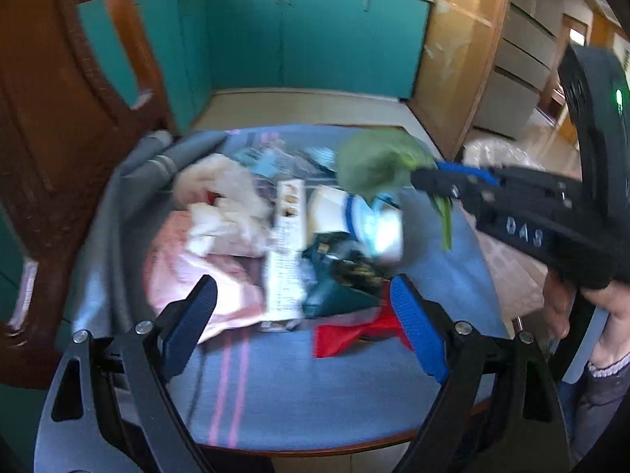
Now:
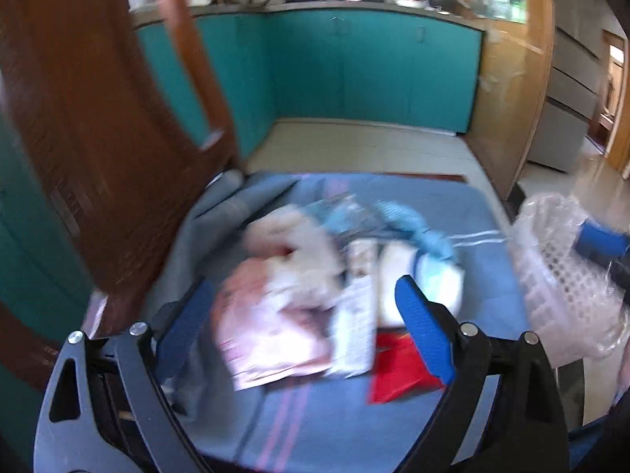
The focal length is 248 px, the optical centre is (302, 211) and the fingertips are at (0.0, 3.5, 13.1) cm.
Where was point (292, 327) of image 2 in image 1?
[223, 277]
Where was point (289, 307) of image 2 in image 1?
[217, 254]
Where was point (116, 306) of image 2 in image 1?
[47, 271]
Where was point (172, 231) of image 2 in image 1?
[100, 189]
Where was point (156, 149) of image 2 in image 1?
[86, 109]
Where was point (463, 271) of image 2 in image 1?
[401, 211]
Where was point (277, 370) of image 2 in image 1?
[211, 324]
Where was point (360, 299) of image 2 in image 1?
[288, 240]
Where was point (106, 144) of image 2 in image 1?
[38, 103]
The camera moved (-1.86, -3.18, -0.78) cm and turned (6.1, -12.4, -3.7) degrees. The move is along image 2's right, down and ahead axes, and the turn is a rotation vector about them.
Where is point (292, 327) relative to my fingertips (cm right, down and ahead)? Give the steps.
Same point in image 1: (223, 277)
Lens distortion: too large to triangulate
Depth ≈ 19.5 cm
Right of the camera ≈ -0.8 cm
Down from the camera ≈ 9.9 cm
From the fingertips = (right, down, depth) - fingertips = (-0.8, 9.9, 19.5) - (0.0, 3.5, 13.1) = (-0.8, 6.4, 6.4) cm
Between the fingers? no
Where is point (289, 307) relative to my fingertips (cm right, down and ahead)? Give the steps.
Same point in image 1: (217, 254)
Lens distortion: too large to triangulate
Depth ≈ 20.3 cm
Right of the camera ≈ -1.1 cm
Down from the camera ≈ 8.2 cm
From the fingertips = (right, down, depth) - fingertips = (-1.1, 8.2, 20.3) - (0.0, 3.5, 13.1) = (-1.1, 4.7, 7.2) cm
Between the fingers? no
